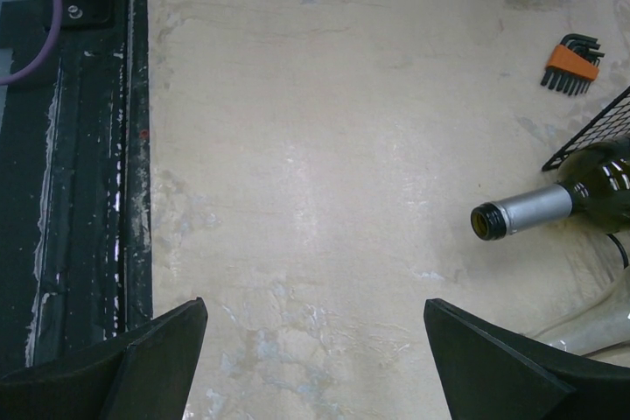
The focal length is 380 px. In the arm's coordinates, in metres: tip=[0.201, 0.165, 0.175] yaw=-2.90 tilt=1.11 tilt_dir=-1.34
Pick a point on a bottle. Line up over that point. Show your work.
Bottle: at (619, 187)
Going straight down, the gripper lands at: (310, 336)
Error right in the image ≈ 0.228 m
Error up in the image ≈ 0.097 m
Image right, in the arm's axes = (cos(yaw), sin(yaw)) = (cos(-2.90), sin(-2.90)) = (-0.971, -0.239)
Image up, in the arm's axes = (-sin(yaw), cos(yaw)) = (0.239, -0.971)
Move = error right × image right + error up × image up = 0.228 × (-0.971, -0.239) + 0.097 × (0.239, -0.971) = (-0.198, -0.149) m
Goal = tip + move = (0.201, 0.165) + (-0.198, -0.149) = (0.003, 0.016) m
Length of the move = √((-0.198)² + (-0.149)²) = 0.248 m
Already lined up (within 0.02 m)? 0.248 ≥ 0.02, so no
